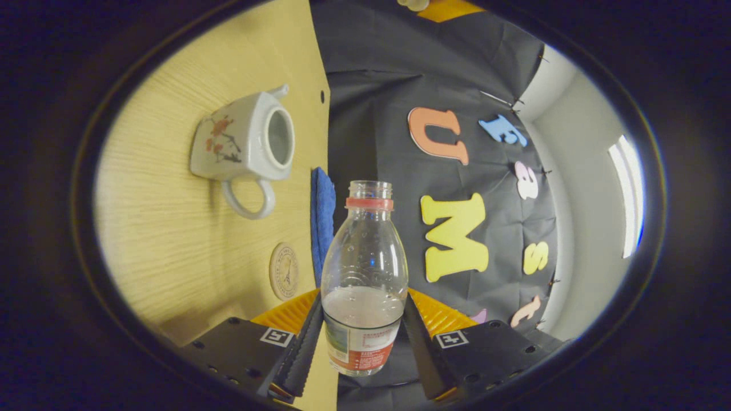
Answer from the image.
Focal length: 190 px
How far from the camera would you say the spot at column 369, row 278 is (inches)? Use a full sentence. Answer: In camera coordinates, the spot at column 369, row 278 has a depth of 4.0 in.
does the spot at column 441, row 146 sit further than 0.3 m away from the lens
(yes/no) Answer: Yes
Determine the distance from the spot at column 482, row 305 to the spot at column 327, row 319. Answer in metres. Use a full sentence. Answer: From the spot at column 482, row 305 to the spot at column 327, row 319 it is 0.774 m.
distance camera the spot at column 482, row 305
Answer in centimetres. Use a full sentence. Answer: From where the picture was taken, the spot at column 482, row 305 is about 55.5 cm away.
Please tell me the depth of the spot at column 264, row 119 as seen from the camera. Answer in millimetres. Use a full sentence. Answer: Looking through the camera, the spot at column 264, row 119 is about 97 mm away.
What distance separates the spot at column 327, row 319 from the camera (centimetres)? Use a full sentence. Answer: The spot at column 327, row 319 sits 10.4 cm from the camera.
